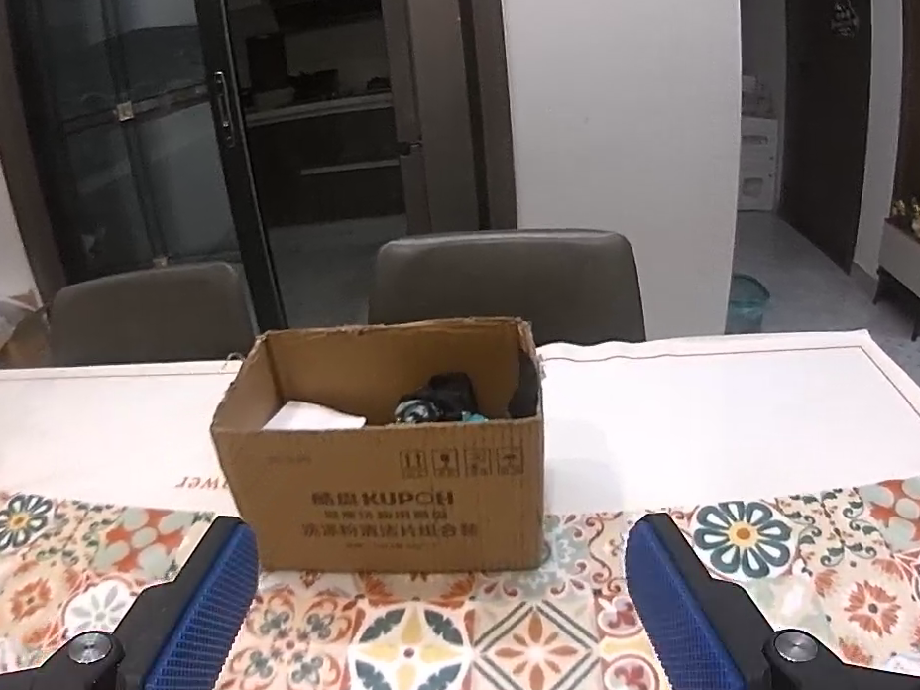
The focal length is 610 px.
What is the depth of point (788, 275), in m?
2.61
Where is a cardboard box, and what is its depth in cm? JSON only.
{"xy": [379, 497], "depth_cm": 43.0}
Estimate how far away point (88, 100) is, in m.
1.54
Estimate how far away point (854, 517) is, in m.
0.45
